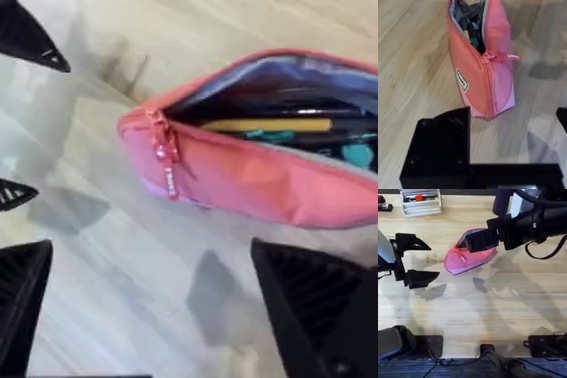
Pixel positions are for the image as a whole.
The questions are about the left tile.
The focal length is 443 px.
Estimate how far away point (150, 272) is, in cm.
41.4
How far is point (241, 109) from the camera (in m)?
0.351
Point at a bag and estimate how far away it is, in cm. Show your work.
Pixel: (285, 182)
Edge pixels: (262, 218), (286, 49)
Size in pixels = √((286 - 262)² + (218 - 49)²) = 171 px
Actual size ≈ 11.8 cm
Depth = focal length × actual size / size in pixels = 443 × 11.8 / 171 = 30.6 cm
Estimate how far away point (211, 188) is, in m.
0.335
